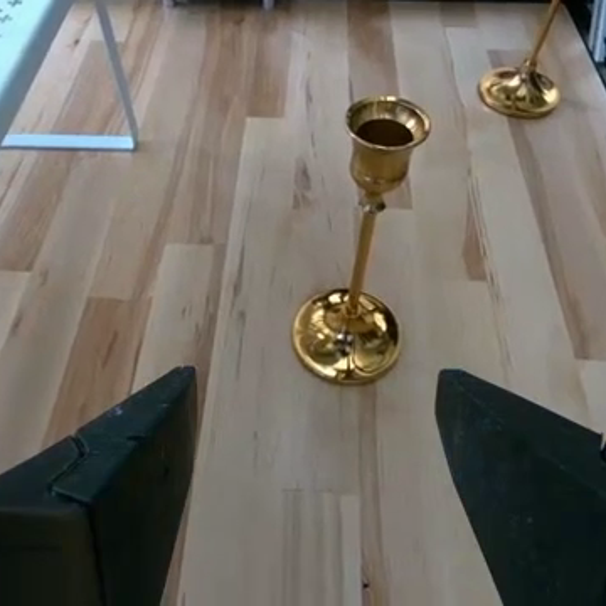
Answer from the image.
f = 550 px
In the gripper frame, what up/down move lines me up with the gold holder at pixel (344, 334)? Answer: Down by 70 mm.
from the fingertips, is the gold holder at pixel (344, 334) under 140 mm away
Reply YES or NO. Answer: NO.
